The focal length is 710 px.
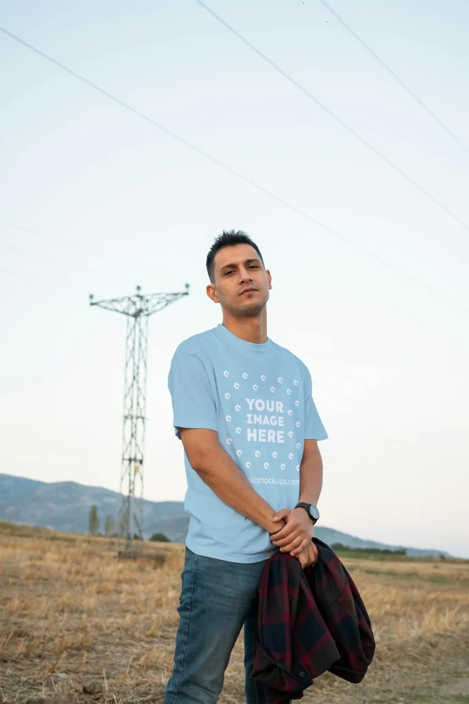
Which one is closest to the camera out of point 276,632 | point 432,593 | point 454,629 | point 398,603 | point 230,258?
point 276,632

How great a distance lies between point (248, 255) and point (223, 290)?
0.64ft

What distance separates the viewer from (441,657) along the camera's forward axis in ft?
23.5

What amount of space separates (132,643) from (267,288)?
455cm

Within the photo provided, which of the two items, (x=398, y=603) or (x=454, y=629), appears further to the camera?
(x=398, y=603)

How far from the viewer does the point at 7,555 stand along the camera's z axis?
17344 millimetres

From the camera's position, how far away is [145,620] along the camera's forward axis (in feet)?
26.2

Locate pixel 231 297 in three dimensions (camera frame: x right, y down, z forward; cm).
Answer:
(-1, -24, 317)

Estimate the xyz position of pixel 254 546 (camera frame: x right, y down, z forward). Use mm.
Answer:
(79, 754, 2766)

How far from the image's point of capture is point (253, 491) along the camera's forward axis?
2.73 meters

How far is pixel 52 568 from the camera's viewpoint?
47.5 ft

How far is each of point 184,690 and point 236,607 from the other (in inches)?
13.6

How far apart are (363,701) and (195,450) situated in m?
3.69

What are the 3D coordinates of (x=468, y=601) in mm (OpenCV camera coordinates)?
(4976, 5301, 15164)

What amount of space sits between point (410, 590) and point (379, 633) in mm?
11761

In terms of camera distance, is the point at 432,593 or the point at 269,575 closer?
the point at 269,575

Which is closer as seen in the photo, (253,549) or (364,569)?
(253,549)

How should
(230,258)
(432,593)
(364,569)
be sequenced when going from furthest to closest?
(364,569) > (432,593) > (230,258)

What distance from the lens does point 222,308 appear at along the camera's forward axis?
3.26 m

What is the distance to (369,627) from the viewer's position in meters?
2.91

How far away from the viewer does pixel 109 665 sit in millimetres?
5637

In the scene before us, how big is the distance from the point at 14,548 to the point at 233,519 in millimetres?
19122

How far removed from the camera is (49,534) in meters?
40.1
